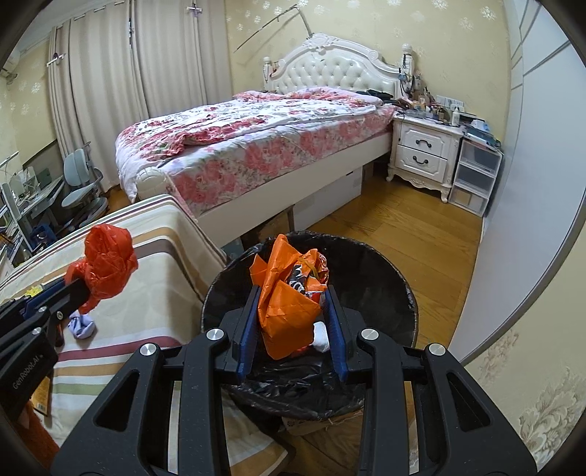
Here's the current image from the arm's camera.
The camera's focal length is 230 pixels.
### how far past the spot at x=393, y=349 is the spot at x=361, y=236, depth-wise
Answer in metres. Tell me briefly.
Around 1.133 m deeper.

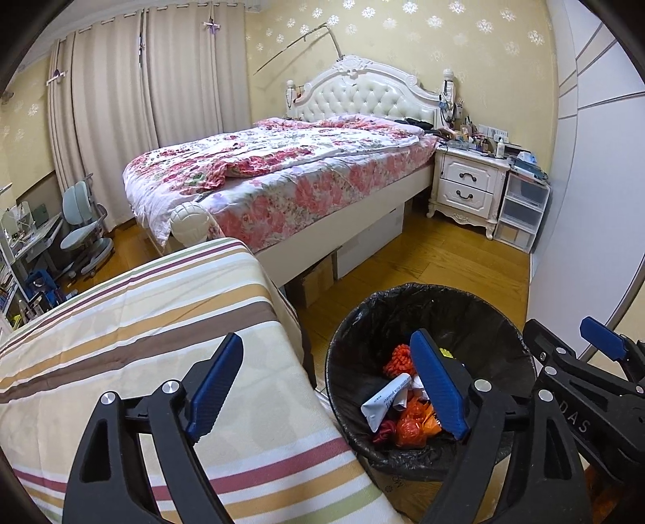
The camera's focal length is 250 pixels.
### how far past the spot at x=477, y=328 is the spot at x=268, y=113, depth-wise
Answer in metres. Tell me briefly.
Around 2.404 m deeper.

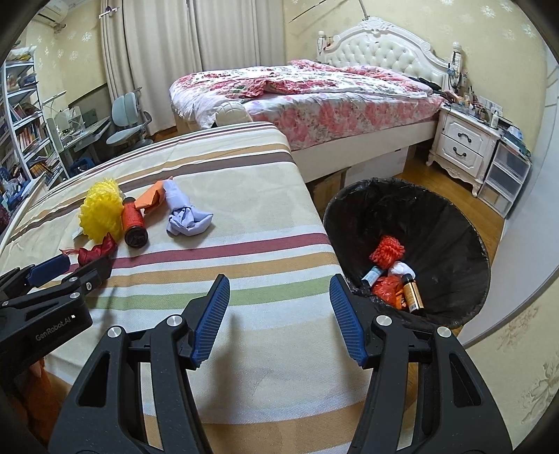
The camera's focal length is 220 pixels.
### how far past the spot at x=347, y=373 is the spot at x=421, y=277, depth-wise
Answer in metres. Tell me briefly.
Around 0.203 m deeper.

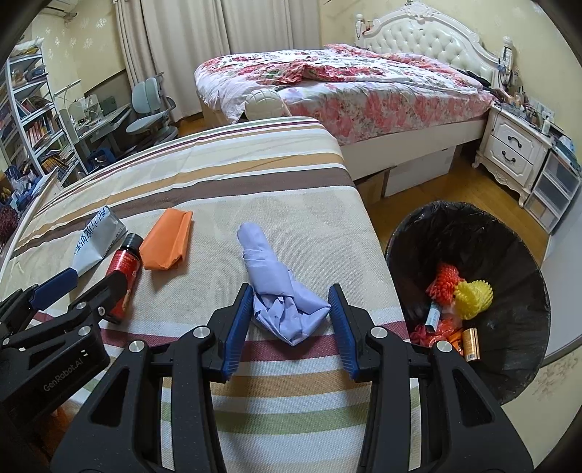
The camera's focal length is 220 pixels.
### how far past the spot at x=223, y=367 is the spot at x=306, y=304, depth-wise
Answer in metres. Tell me briefly.
Around 0.045 m deeper.

